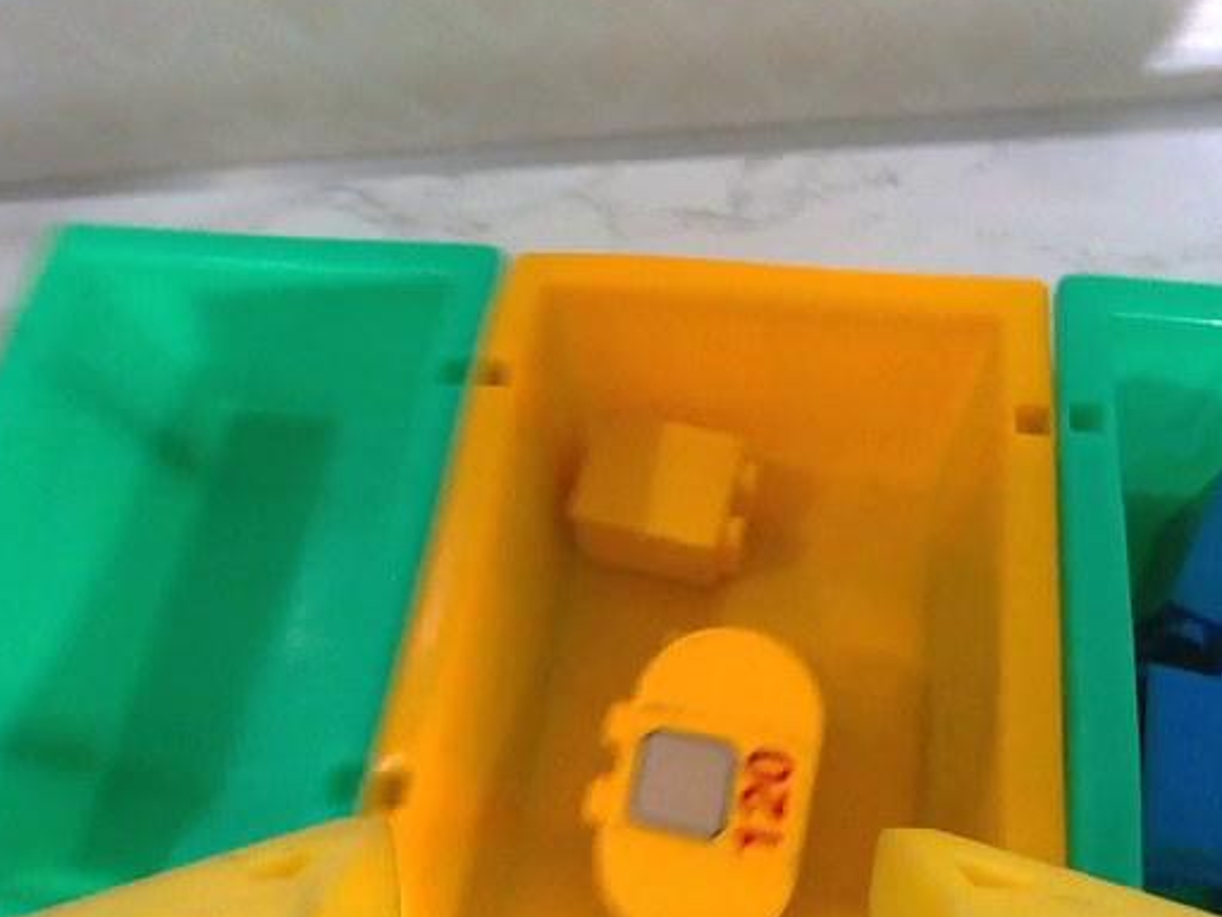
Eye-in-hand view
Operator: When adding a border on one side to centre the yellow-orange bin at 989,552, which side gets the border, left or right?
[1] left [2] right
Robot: 2
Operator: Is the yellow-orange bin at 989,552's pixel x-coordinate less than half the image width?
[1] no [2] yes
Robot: 1
